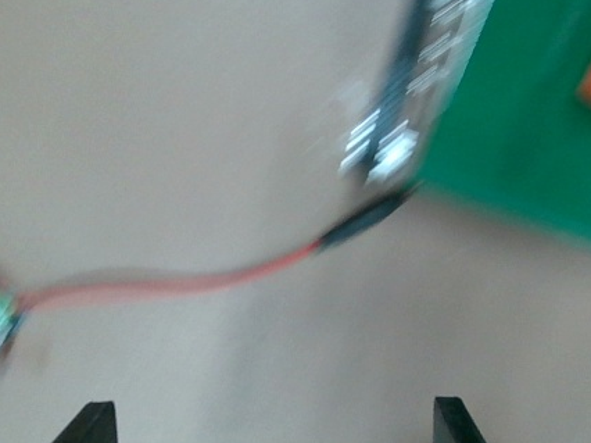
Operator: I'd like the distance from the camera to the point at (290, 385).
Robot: 33.7 cm
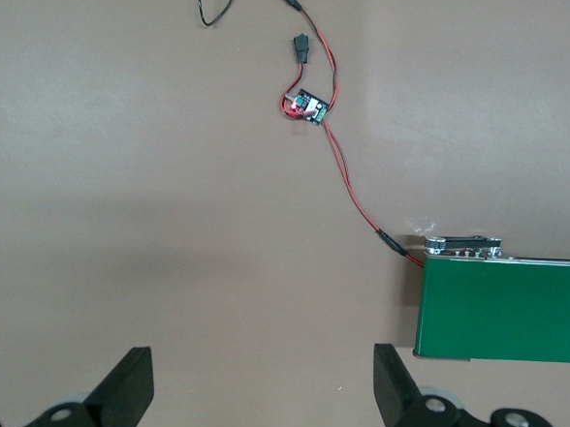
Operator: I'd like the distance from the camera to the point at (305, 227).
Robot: 58.9 cm
